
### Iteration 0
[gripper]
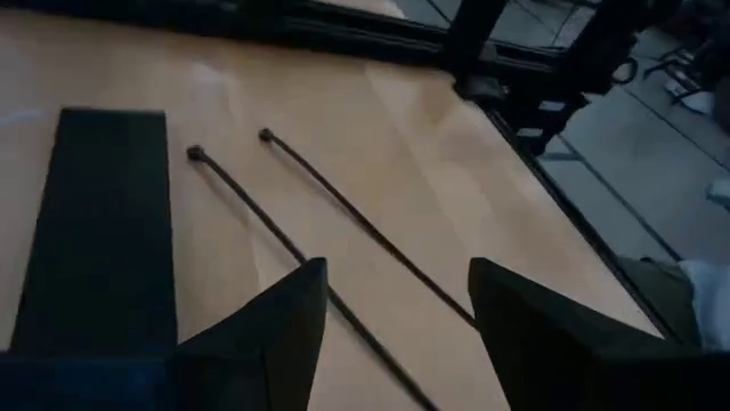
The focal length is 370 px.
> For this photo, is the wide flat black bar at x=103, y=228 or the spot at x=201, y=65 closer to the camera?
the wide flat black bar at x=103, y=228
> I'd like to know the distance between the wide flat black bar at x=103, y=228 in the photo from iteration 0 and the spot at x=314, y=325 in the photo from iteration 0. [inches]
5.3in
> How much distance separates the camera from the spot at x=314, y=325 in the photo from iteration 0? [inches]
3.4in

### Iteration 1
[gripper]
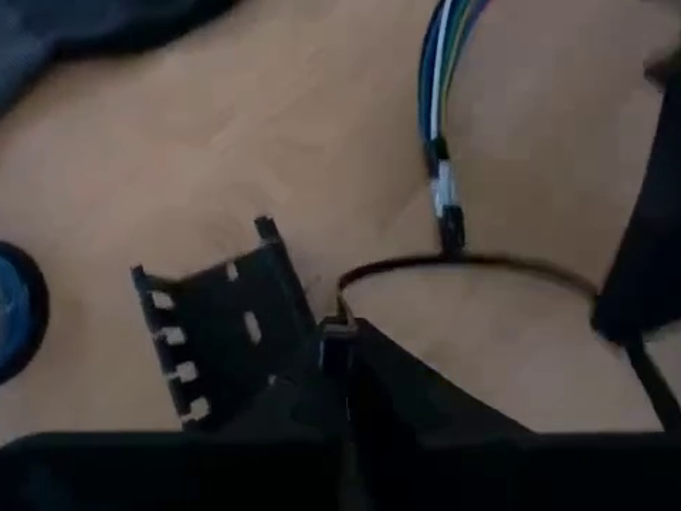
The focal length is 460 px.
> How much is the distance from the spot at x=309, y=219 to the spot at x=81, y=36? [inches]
5.2in
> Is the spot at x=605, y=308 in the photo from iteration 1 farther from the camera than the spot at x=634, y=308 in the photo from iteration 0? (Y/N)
N
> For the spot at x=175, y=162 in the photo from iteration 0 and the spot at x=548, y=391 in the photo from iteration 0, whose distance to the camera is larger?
the spot at x=175, y=162 in the photo from iteration 0
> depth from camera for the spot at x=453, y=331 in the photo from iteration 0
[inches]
7.5in
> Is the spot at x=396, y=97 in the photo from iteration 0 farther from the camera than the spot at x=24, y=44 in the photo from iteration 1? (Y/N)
Y
